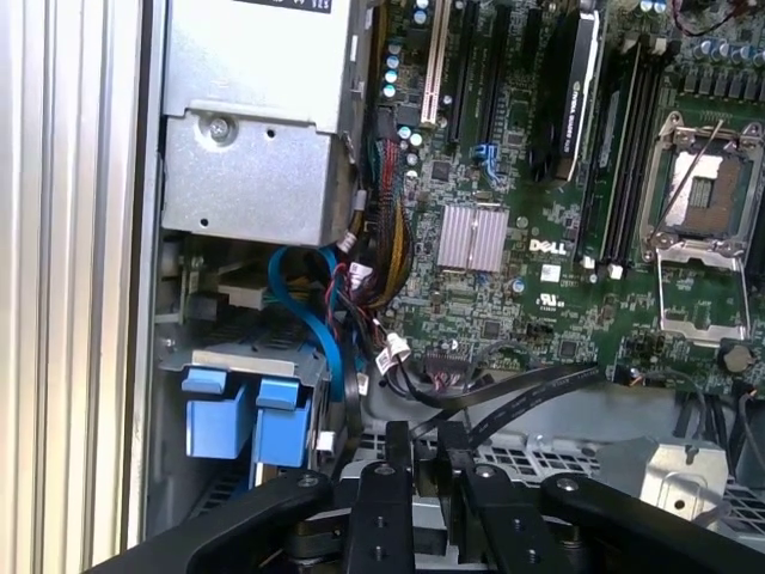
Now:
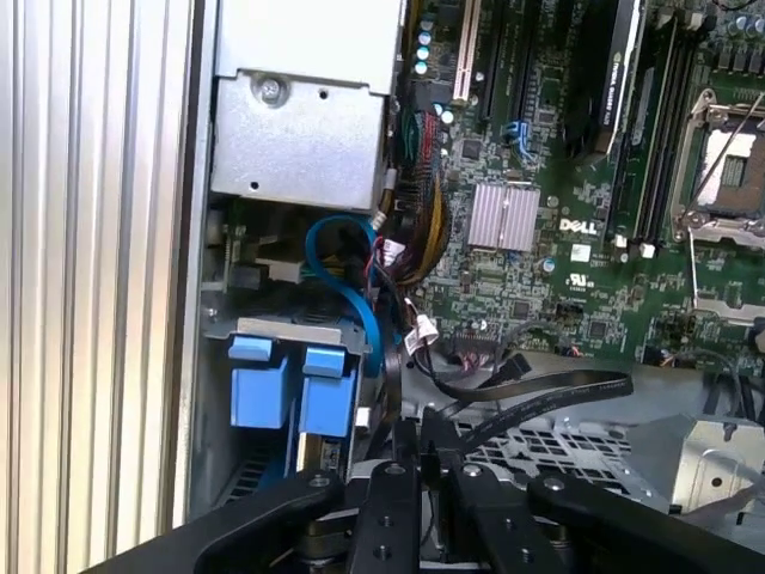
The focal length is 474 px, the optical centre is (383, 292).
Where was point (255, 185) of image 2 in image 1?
[205, 222]
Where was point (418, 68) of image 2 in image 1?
[387, 91]
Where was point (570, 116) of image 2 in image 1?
[536, 140]
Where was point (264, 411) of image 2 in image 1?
[219, 442]
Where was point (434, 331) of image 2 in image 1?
[407, 348]
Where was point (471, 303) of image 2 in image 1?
[442, 323]
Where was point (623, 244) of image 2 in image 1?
[591, 265]
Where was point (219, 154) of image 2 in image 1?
[169, 192]
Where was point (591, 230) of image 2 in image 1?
[560, 250]
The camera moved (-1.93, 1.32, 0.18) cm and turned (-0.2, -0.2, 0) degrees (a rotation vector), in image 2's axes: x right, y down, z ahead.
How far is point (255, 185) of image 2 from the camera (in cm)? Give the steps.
In image 1: (205, 222)
Lens distortion: small
Corrected for the turn = (205, 222) rotated by (0.2, 0.2, 0) degrees = (207, 220)
Parallax in x = 207 - 255 = -48 px
Pixels from centre = 207 - 383 = -176 px
Depth = (focal length * move right - pixels from centre * move ahead) / parallax = (474 * (-1.93) - (-176) * 0.18) / (-48) = (-914.82 - (-31.68)) / (-48) = -883.14 / (-48) = 18.4 cm
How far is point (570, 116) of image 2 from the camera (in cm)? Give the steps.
In image 1: (536, 140)
Lens distortion: small
Corrected for the turn = (536, 140) rotated by (0.2, 0.2, 0) degrees = (538, 138)
Parallax in x = 538 - 570 = -32 px
Pixels from centre = 538 - 383 = 155 px
Depth = (focal length * move right - pixels from centre * move ahead) / parallax = (474 * (-1.93) - 155 * 0.18) / (-32) = (-914.82 - 27.9) / (-32) = -942.72 / (-32) = 29.5 cm
